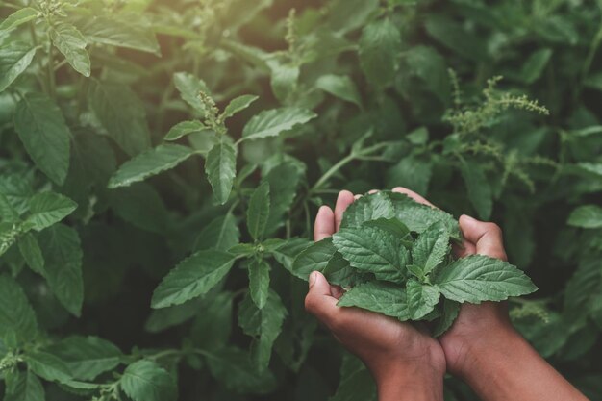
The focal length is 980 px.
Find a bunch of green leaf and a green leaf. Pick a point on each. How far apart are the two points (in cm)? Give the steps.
Bunch of green leaf: at (407, 263), depth ≈ 68.7 cm
Green leaf: at (482, 280), depth ≈ 66.8 cm
Gap across the image ≈ 5.0 cm
Depth gap = 68.7 - 66.8 = 1.9 cm
Straight-line distance = √(gap across the image² + depth gap²) = √(5.0² + 1.9²) = 5.3 cm
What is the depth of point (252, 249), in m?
0.729
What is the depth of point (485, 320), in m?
0.694
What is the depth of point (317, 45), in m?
0.873
